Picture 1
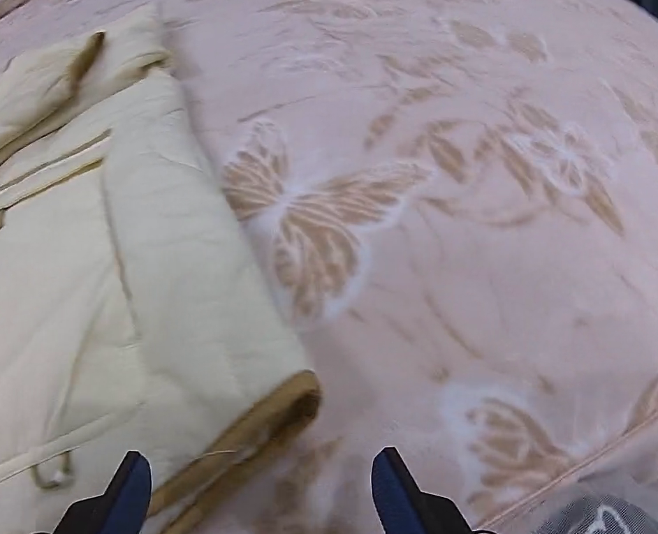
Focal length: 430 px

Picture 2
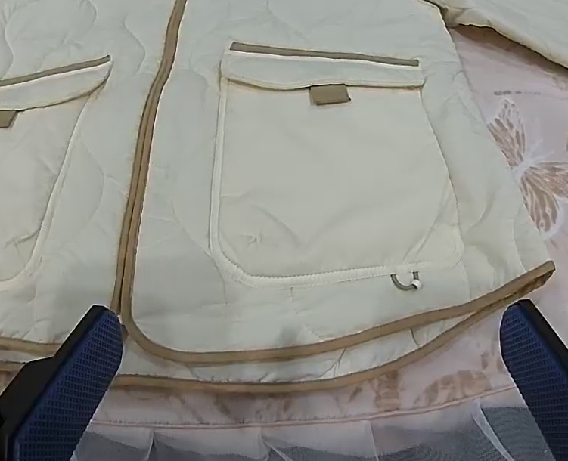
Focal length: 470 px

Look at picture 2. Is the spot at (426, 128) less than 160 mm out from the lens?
no

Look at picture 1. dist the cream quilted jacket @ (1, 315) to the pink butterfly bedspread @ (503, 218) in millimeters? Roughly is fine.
228

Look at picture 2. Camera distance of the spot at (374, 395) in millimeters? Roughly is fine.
266

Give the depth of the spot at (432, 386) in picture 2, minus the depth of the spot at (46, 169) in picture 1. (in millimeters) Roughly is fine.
52

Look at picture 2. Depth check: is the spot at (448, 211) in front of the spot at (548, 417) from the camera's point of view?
no

